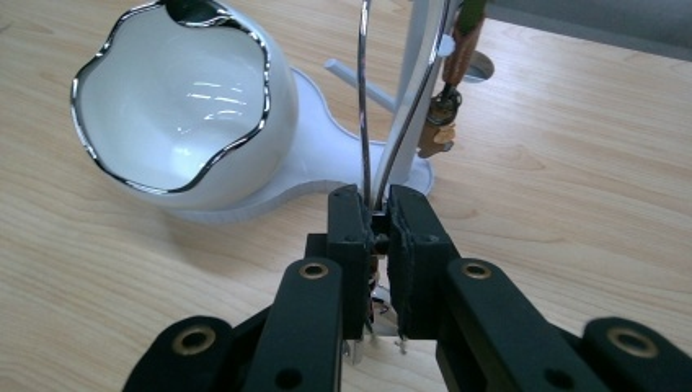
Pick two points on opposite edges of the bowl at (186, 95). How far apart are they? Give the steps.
True span ≈ 13.6 cm
Edges: (106, 41), (275, 170)
Apparent span = √((275 - 106)² + (170 - 41)²) = 213 px
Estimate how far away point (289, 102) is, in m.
0.217
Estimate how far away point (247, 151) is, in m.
0.195
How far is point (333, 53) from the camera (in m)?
0.360
